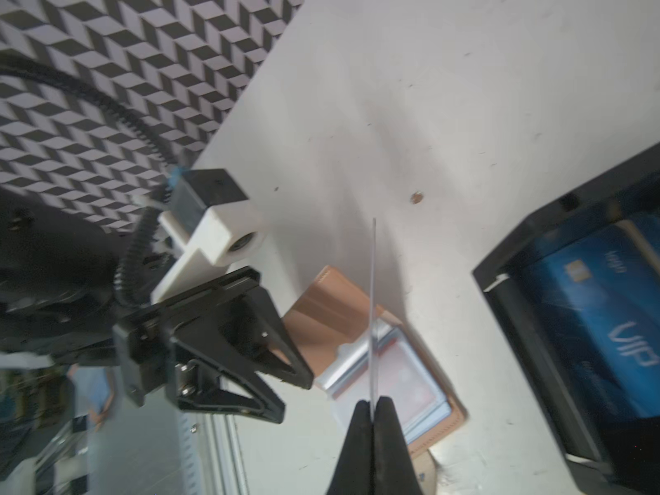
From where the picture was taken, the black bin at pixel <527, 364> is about 5.7 inches away.
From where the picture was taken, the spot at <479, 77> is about 8.7 inches away.
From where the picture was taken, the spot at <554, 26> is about 7.7 inches away.
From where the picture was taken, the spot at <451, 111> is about 9.1 inches away.
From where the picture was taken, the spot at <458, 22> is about 9.5 inches away.
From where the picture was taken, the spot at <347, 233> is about 10.8 inches away.
